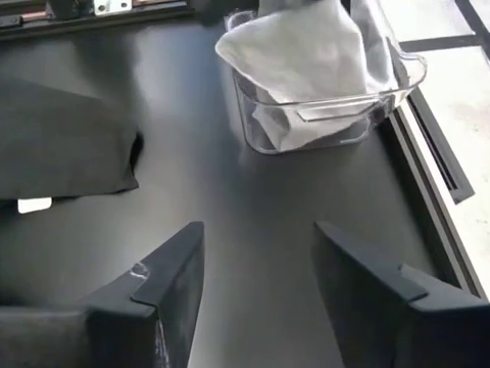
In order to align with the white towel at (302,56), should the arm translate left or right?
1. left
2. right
2
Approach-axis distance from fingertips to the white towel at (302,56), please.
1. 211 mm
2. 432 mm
1
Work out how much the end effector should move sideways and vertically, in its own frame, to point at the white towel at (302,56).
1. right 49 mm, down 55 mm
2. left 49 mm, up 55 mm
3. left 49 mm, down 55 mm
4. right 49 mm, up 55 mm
4
